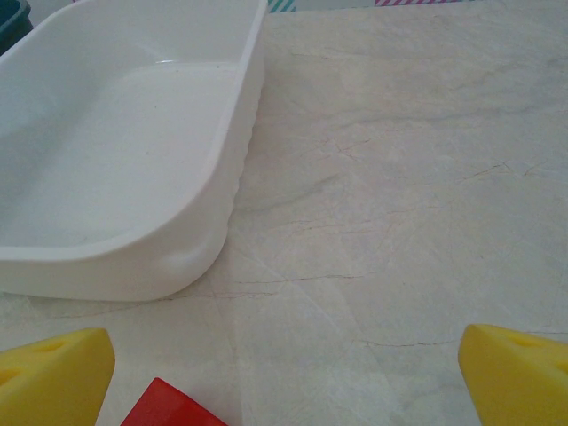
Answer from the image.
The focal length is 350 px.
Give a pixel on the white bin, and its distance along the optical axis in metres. (124, 151), 0.247 meters
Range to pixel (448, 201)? 0.197 meters
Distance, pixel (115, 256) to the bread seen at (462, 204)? no bread in view
